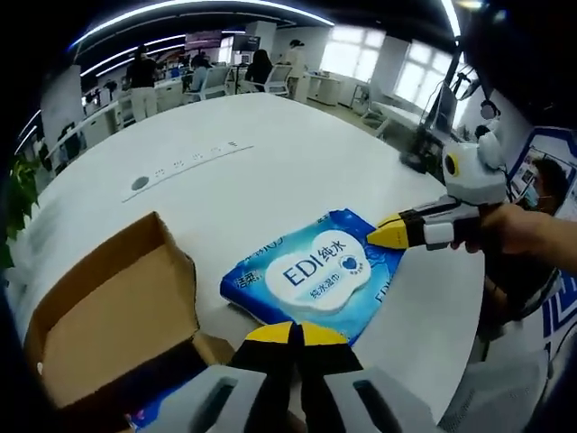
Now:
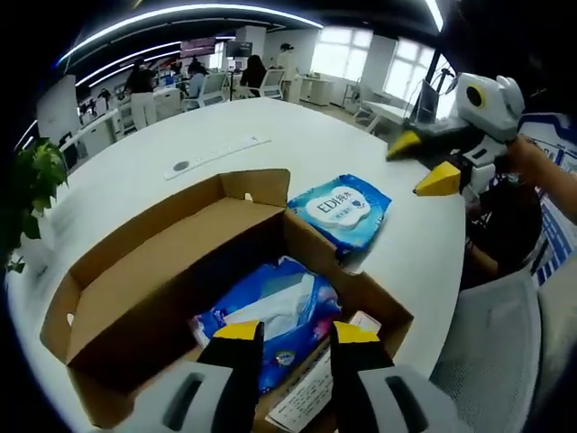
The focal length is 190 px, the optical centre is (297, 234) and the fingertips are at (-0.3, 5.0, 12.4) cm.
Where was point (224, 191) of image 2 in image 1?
[161, 235]
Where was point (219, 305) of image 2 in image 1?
[146, 411]
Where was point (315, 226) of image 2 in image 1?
[273, 314]
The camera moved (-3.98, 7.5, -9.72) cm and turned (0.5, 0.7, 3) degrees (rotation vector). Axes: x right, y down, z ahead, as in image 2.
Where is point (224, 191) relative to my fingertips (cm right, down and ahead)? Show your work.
Same point in image 1: (161, 235)
Lens distortion: too large to triangulate
Depth by eye ~ 27.4 cm
Right of the camera ~ -11.5 cm
Down from the camera ~ -6.7 cm
Offset = (right, down, depth) - fingertips = (-11.5, -6.7, 27.4) - (-0.3, 5.0, 12.4) = (-11.2, -11.7, 15.0) cm
Would closing now pinch that exact spot? no
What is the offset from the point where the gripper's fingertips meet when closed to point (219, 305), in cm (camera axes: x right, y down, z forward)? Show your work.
Same point in image 1: (146, 411)
Lens distortion: too large to triangulate
Depth by eye ~ 14.4 cm
Right of the camera ~ -6.7 cm
Down from the camera ~ 6.0 cm
Offset = (right, down, depth) - fingertips = (-6.7, 6.0, 14.4) - (-0.3, 5.0, 12.4) = (-6.4, 1.0, 2.0) cm
Would closing now pinch that exact spot? no
